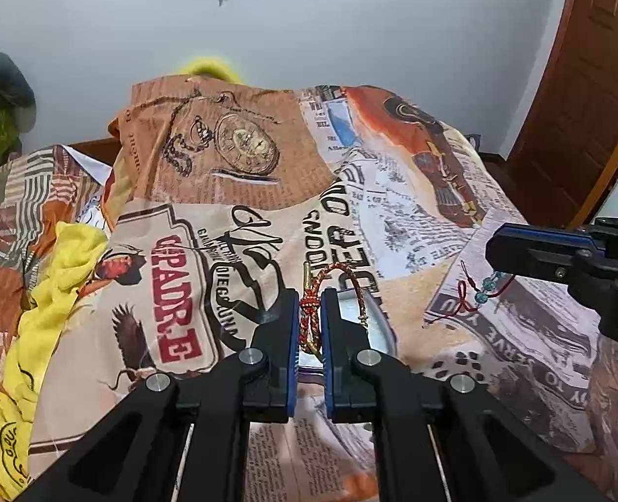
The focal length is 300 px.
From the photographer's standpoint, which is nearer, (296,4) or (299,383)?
(299,383)

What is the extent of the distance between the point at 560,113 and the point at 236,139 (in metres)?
2.017

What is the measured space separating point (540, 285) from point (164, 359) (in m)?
0.435

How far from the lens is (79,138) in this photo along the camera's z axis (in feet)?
3.530

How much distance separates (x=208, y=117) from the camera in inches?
17.93

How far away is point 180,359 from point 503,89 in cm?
219.6

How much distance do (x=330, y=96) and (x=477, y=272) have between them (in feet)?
1.981

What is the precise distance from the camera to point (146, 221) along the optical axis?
1.293 feet

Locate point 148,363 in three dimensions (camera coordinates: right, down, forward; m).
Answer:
(-0.130, 0.095, 0.209)

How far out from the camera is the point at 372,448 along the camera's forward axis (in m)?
0.198

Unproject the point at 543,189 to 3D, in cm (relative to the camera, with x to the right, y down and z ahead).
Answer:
(156.7, -36.8, 152.8)

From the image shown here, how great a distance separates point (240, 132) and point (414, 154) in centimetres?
35.2

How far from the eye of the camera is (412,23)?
1085 millimetres

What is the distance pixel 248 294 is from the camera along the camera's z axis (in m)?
0.272

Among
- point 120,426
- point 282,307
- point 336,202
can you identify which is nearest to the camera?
point 120,426

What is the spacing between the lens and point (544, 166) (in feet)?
4.903

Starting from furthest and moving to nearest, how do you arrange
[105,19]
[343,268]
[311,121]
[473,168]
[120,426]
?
[105,19], [311,121], [473,168], [343,268], [120,426]

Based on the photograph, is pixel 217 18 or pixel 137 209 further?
pixel 217 18

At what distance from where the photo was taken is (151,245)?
1.274ft

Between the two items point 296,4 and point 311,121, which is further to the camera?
point 296,4

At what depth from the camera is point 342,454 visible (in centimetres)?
19.2

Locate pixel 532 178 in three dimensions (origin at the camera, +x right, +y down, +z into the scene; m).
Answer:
(1.545, -0.458, 1.609)

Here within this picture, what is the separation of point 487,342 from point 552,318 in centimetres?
13.7
